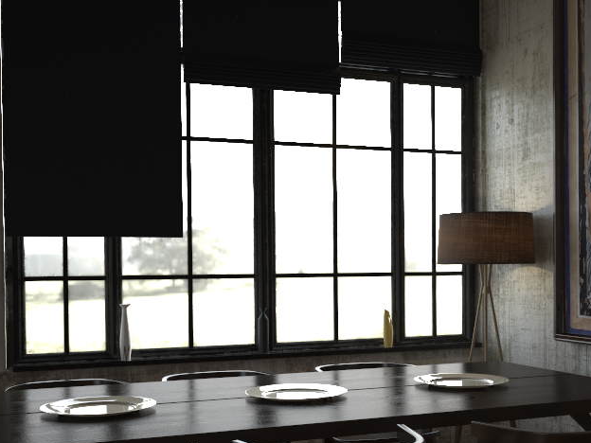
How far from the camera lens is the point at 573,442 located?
3.27 meters

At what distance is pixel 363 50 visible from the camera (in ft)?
22.4

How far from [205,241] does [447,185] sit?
2170 millimetres

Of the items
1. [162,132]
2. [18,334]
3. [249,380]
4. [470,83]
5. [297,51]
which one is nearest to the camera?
[249,380]

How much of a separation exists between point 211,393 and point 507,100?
3.82 m

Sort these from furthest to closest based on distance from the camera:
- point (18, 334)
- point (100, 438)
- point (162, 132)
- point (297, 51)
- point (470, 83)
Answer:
1. point (470, 83)
2. point (297, 51)
3. point (162, 132)
4. point (18, 334)
5. point (100, 438)

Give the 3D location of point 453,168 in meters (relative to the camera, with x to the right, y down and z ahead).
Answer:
(1.35, -0.46, 7.20)

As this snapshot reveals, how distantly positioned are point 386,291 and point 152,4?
2866 mm

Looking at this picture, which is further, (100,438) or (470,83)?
(470,83)

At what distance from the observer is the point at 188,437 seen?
10.9 ft

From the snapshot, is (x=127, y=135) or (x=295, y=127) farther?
(x=295, y=127)

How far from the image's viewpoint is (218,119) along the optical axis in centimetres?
649

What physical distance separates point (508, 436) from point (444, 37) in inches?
176

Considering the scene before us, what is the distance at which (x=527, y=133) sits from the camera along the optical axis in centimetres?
664

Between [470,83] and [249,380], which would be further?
[470,83]

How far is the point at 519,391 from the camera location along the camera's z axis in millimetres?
4313

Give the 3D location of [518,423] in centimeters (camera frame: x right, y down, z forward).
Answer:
(181, 164, 663)

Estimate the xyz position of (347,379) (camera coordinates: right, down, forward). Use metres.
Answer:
(0.30, 0.93, 4.89)

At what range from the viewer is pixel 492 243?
606 cm

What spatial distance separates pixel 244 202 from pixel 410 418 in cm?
316

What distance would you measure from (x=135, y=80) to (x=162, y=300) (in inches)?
63.1

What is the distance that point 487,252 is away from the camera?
6056mm

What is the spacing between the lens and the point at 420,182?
7078mm
